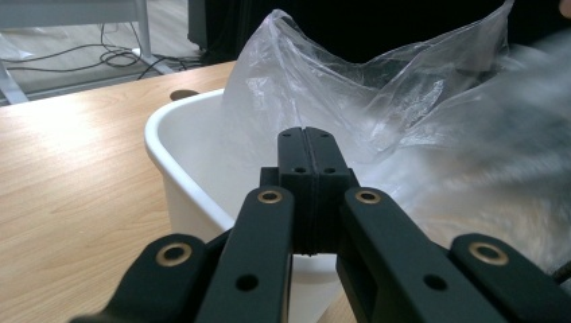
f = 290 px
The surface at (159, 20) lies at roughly 2502 millimeters from the camera.
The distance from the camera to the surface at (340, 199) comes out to 87 millimeters.
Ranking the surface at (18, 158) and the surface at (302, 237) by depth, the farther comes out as the surface at (18, 158).
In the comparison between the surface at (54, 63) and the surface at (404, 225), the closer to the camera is the surface at (404, 225).
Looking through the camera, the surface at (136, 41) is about 2034 millimeters away.
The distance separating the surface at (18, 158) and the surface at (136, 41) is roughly 2063 millimeters.
